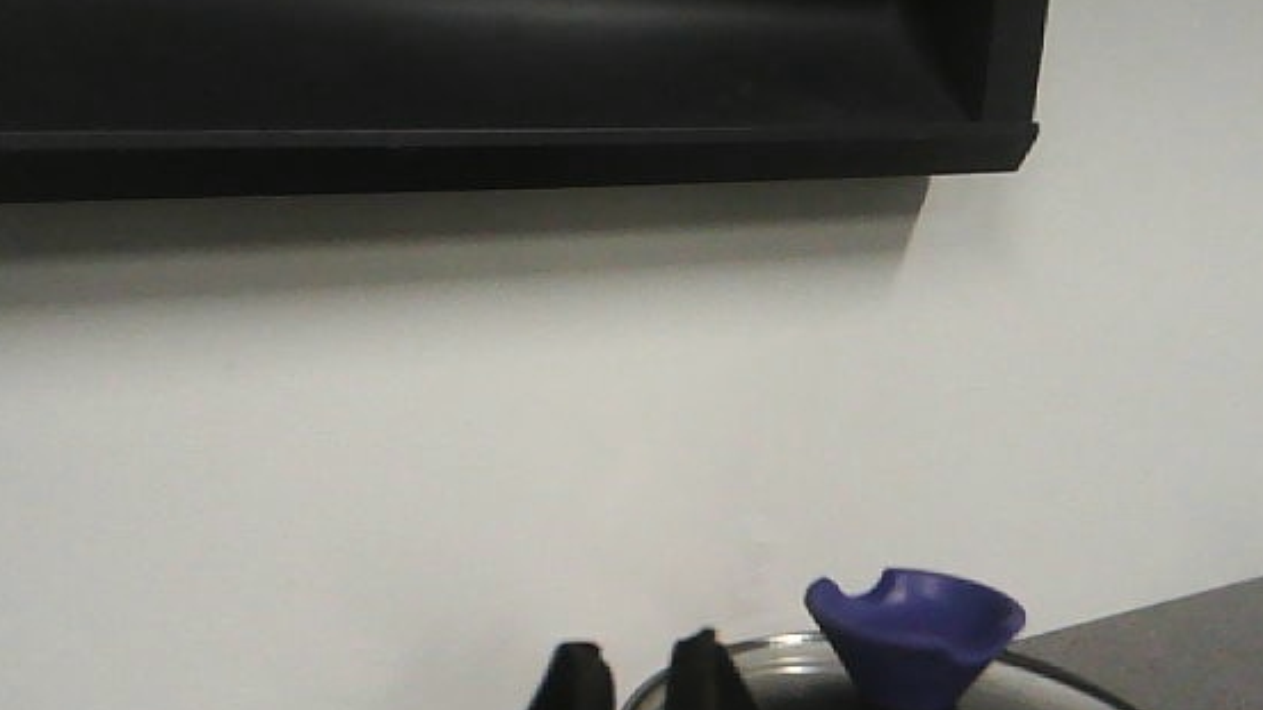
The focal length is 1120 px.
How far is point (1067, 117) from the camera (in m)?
0.631
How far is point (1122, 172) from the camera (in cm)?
65.8
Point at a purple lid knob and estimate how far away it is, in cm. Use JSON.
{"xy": [912, 640], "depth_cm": 29.6}
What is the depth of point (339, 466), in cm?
49.6
